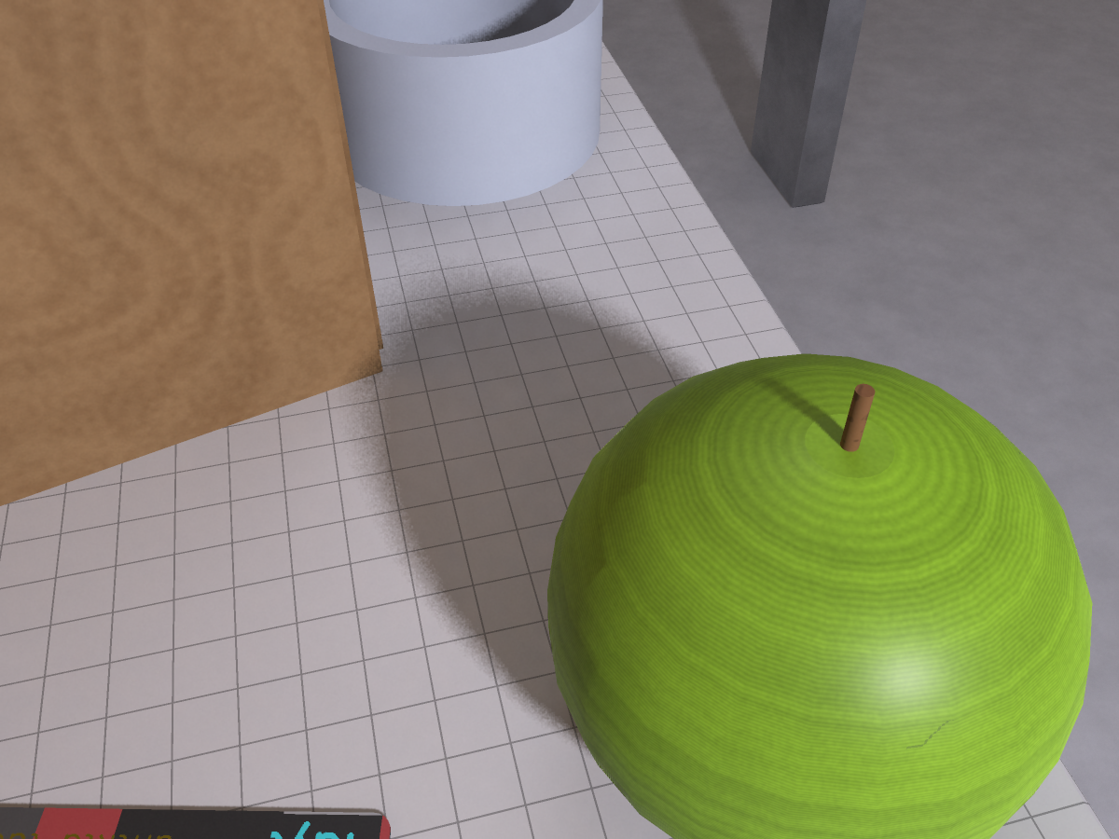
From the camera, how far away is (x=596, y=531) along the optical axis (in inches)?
5.77

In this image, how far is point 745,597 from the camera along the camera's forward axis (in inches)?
5.05

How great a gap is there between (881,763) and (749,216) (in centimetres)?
147.5

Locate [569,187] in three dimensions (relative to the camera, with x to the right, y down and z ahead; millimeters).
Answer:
(3, -73, 321)

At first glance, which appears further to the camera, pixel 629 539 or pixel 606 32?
pixel 606 32

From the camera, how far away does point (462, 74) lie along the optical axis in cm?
28.4

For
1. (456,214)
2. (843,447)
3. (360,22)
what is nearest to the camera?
(843,447)

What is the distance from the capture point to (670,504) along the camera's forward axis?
0.139 metres

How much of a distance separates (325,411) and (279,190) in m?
0.059

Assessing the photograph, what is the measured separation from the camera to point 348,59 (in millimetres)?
290

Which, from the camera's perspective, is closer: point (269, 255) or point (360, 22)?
point (269, 255)

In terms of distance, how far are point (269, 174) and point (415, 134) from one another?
9.4 centimetres

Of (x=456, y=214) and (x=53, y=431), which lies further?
(x=456, y=214)

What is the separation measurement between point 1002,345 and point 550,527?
1.252m

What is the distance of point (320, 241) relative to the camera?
22.7 centimetres

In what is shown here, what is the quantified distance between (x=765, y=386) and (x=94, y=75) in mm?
131

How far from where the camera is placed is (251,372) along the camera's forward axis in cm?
24.1

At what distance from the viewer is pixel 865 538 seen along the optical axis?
0.422 ft

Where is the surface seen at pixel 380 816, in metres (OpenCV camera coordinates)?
(-0.031, 0.070, 0.179)

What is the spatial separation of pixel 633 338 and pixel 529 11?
0.145m

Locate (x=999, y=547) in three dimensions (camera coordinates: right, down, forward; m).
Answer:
(0.057, 0.017, 0.131)

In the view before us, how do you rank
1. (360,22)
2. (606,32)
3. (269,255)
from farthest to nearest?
(606,32), (360,22), (269,255)

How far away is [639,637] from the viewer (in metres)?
0.135
